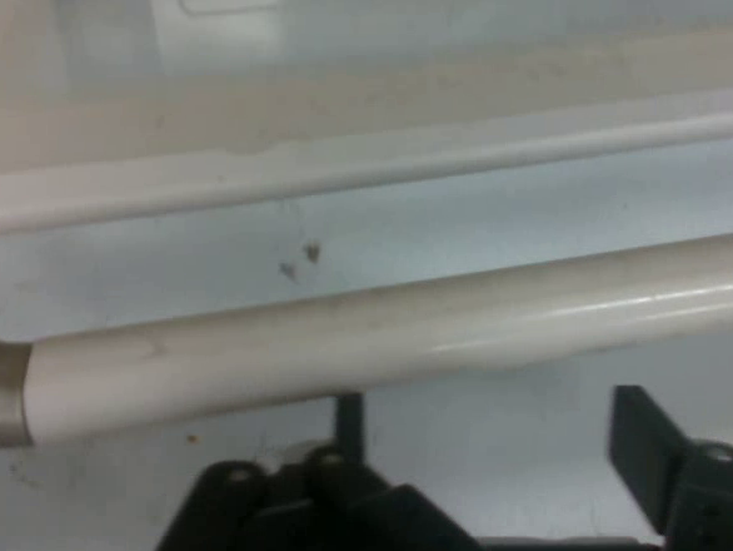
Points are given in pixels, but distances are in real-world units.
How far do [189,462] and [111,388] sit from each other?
0.404 feet

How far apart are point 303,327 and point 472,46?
18.8 centimetres

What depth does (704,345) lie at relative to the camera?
11.21 inches

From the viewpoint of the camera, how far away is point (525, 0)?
31.7cm

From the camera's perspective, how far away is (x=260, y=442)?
0.906ft

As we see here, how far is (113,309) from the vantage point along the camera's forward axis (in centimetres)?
28.2

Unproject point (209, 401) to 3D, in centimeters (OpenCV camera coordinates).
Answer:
(-3.4, 2.7, 16.3)

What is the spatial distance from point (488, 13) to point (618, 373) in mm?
155

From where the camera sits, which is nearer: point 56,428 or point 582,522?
point 56,428

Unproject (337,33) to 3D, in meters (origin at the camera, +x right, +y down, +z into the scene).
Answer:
(-0.012, -0.098, 0.306)

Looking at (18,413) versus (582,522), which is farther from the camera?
(582,522)

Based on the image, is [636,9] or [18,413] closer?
[18,413]

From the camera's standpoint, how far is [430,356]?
167 mm

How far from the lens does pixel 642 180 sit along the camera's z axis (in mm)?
308

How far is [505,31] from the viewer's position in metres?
0.313

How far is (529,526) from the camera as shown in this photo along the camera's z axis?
0.870 feet

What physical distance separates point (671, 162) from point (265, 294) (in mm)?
173

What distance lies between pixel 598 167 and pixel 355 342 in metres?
0.183

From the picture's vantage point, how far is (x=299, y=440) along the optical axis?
10.91 inches

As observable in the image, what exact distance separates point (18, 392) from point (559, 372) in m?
0.189

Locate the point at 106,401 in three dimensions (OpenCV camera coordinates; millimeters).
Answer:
(-54, 26, 159)
